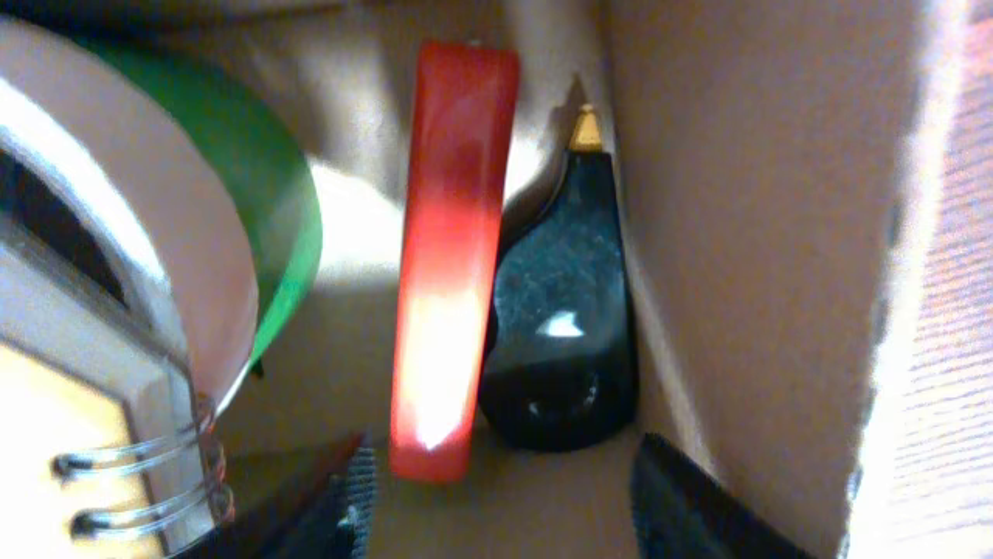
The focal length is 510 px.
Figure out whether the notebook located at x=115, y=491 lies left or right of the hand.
Left, as far as I can tell.

